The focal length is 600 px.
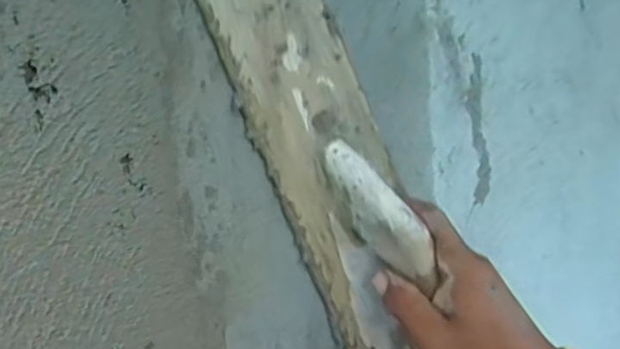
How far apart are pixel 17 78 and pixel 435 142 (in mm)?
314

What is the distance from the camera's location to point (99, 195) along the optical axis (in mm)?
316

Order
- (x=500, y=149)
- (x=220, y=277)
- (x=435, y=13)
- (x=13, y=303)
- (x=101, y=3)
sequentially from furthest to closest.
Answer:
(x=500, y=149)
(x=435, y=13)
(x=220, y=277)
(x=101, y=3)
(x=13, y=303)

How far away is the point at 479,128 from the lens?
52.1cm

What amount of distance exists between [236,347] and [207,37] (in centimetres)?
19.4

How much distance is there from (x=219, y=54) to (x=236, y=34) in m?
0.016

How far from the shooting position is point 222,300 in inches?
14.49

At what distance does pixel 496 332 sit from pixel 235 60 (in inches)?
9.03

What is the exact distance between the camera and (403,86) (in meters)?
0.465

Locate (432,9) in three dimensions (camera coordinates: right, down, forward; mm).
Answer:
(89, -122, 482)

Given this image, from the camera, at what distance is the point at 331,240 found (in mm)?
413

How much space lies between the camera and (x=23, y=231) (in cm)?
28.9

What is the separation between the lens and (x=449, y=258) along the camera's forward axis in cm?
38.9

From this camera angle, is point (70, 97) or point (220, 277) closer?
point (70, 97)

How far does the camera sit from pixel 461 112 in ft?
1.669

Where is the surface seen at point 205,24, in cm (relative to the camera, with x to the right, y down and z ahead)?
(-6.3, -8.7, 35.6)

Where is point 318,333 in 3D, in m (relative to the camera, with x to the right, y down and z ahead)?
(0.005, 0.113, 0.415)

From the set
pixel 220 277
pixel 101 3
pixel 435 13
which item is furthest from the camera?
pixel 435 13

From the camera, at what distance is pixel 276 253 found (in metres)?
0.391

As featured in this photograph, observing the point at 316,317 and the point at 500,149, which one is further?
the point at 500,149

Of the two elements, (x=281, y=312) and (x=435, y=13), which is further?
(x=435, y=13)

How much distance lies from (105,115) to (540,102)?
403mm
